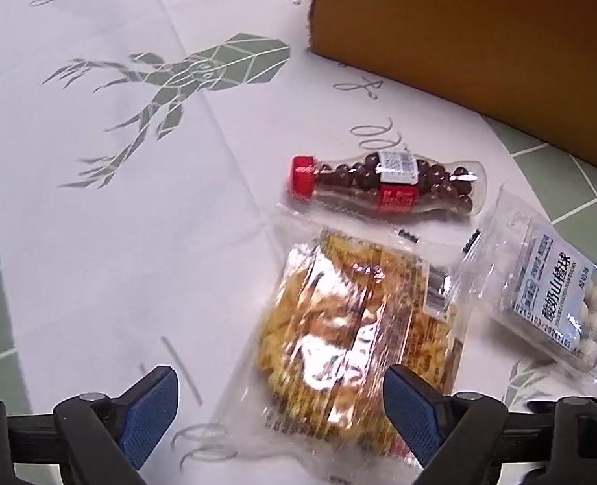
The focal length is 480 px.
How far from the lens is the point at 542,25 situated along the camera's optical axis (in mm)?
209

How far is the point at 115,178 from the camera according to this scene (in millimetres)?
247

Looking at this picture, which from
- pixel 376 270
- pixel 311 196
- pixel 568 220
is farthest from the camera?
pixel 568 220

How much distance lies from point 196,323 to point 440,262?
11.6 cm

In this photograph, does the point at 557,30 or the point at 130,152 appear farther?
the point at 130,152

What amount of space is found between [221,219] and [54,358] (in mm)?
108

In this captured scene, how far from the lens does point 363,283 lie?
0.655 feet

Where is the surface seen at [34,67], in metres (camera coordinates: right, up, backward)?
(-0.179, 0.122, -0.281)

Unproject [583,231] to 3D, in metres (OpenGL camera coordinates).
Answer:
(0.168, 0.008, -0.252)

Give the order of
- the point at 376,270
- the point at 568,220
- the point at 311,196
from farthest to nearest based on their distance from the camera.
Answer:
the point at 568,220, the point at 311,196, the point at 376,270

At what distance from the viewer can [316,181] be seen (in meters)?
0.231

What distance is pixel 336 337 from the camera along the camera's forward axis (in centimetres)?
19.1

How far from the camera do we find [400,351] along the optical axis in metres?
0.191

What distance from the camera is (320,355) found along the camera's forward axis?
0.188 m

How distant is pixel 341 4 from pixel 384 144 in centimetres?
8.4

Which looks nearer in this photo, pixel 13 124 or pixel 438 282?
pixel 438 282

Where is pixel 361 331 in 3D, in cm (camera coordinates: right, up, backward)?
(2.6, -3.6, -19.2)

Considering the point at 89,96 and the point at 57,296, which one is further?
the point at 89,96

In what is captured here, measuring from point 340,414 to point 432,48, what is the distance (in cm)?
20.1

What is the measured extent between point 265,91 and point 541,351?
8.26 inches

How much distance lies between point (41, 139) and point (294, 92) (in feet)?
0.507

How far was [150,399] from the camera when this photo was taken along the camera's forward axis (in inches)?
4.61

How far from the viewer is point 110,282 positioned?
0.223 meters
